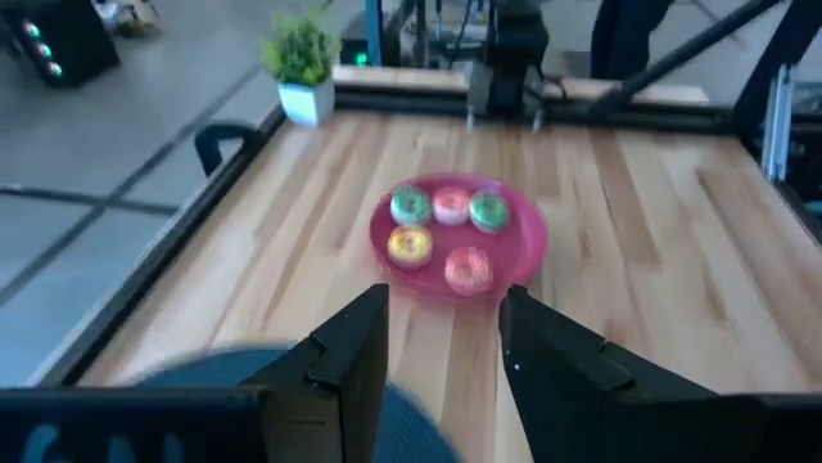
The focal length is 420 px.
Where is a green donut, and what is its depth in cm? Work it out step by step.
Location: (409, 199)
Edges: (391, 205), (430, 205)
Span in the image = 430 − 391 = 39 px
Physical span ≈ 5.3 cm
Distance = focal length × physical span ÷ span in the image = 420 × 5.3 ÷ 39 = 57.1 cm
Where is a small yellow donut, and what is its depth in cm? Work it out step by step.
Location: (409, 239)
Edges: (388, 245), (432, 245)
Span in the image = 432 − 388 = 44 px
Physical span ≈ 5.3 cm
Distance = focal length × physical span ÷ span in the image = 420 × 5.3 ÷ 44 = 50.6 cm
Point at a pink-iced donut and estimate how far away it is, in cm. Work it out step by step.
Location: (452, 197)
Edges: (433, 205), (469, 205)
Span in the image = 469 − 433 = 36 px
Physical span ≈ 4.8 cm
Distance = focal length × physical span ÷ span in the image = 420 × 4.8 ÷ 36 = 56.0 cm
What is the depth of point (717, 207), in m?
0.57
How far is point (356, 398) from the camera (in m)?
0.07
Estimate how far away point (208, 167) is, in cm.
68.7
